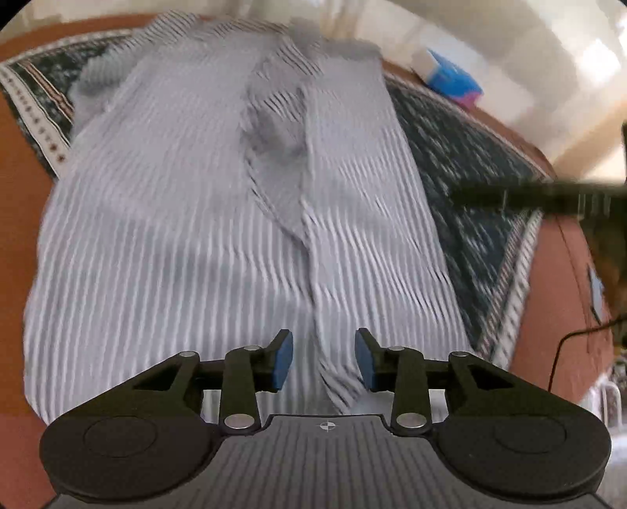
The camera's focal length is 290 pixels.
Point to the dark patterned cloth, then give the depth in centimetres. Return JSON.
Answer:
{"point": [463, 156], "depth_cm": 37.9}
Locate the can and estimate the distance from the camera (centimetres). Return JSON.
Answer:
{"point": null, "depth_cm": null}
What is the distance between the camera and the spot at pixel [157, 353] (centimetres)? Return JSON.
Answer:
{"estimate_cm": 14.1}
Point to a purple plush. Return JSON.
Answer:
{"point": null}
